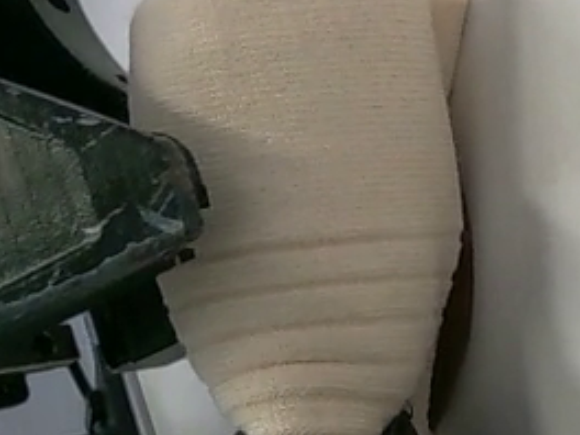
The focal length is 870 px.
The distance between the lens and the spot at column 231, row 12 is 4.8 in.
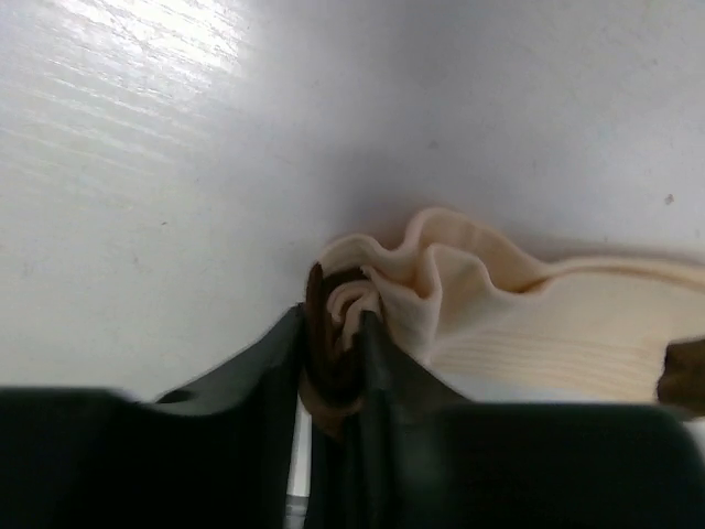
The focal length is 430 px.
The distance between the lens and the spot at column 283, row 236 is 5.9 in.
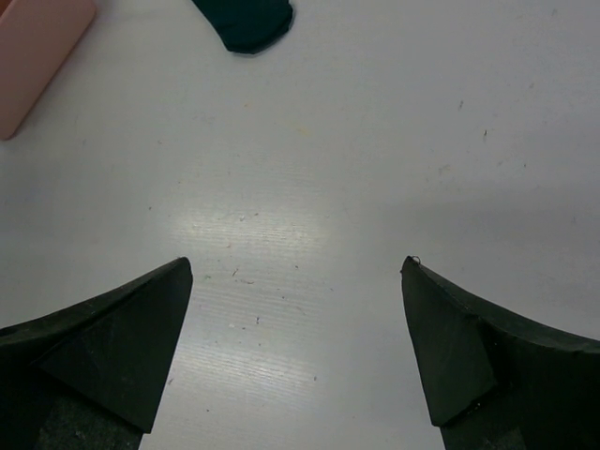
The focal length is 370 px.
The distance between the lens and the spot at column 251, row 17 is 15.6 in.
